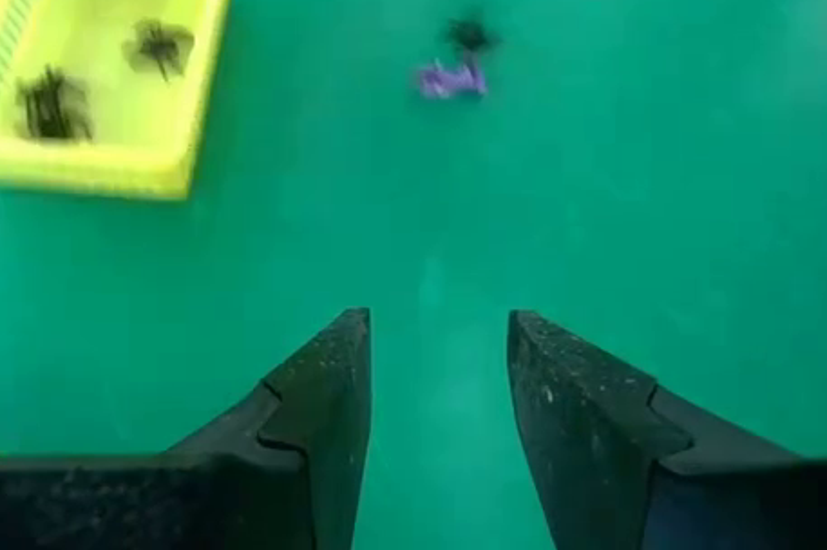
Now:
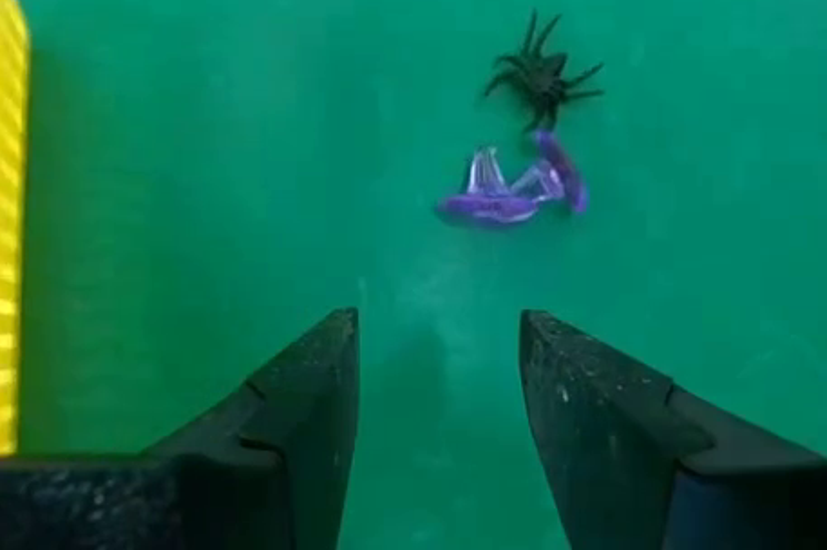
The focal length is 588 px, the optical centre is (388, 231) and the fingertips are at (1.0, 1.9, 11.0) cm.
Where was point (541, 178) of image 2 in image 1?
[462, 73]
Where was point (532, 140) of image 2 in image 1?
[460, 55]
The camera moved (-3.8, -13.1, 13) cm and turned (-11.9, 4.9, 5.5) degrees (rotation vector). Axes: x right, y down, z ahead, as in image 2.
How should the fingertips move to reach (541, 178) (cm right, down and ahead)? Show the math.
In image 1: (462, 73)
Lens distortion: small
With the camera's turn undone = (462, 73) rotated by (11.9, -4.9, -5.5) degrees = (392, -71)
Parallax in y = -71 − 178 = -249 px
Pixels from centre = -71 − 231 = -302 px
Depth = (focal length × move down − pixels from centre × move ahead) ÷ parallax = (588 × (-13.1) − (-302) × 13) ÷ (-249) = (-7702.8 − (-3926)) ÷ (-249) = -3776.8 ÷ (-249) = 15.2 cm
Right of the camera = (x − centre x) × depth ÷ focal length = (541 − 388) × 15.2 ÷ 588 = 4.0 cm
Down from the camera = (y − centre y) × depth ÷ focal length = (178 − 231) × 15.2 ÷ 588 = -1.4 cm
From the fingertips = (right, down, depth) − fingertips = (4.0, -1.4, 15.2) − (1.0, 1.9, 11.0) = (3.0, -3.3, 4.2) cm
Between the fingers? no
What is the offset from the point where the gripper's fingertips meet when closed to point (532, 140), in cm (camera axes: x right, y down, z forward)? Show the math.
In image 1: (460, 55)
Lens distortion: small
With the camera's turn undone = (460, 55) rotated by (11.9, -4.9, -5.5) degrees = (389, -92)
Parallax in y = -92 − 140 = -232 px
Pixels from centre = -92 − 231 = -323 px
Depth = (focal length × move down − pixels from centre × move ahead) ÷ parallax = (588 × (-13.1) − (-323) × 13) ÷ (-232) = (-7702.8 − (-4199)) ÷ (-232) = -3503.8 ÷ (-232) = 15.1 cm
Right of the camera = (x − centre x) × depth ÷ focal length = (532 − 388) × 15.1 ÷ 588 = 3.7 cm
Down from the camera = (y − centre y) × depth ÷ focal length = (140 − 231) × 15.1 ÷ 588 = -2.3 cm
From the fingertips = (right, down, depth) − fingertips = (3.7, -2.3, 15.1) − (1.0, 1.9, 11.0) = (2.7, -4.2, 4.1) cm
Between the fingers? no
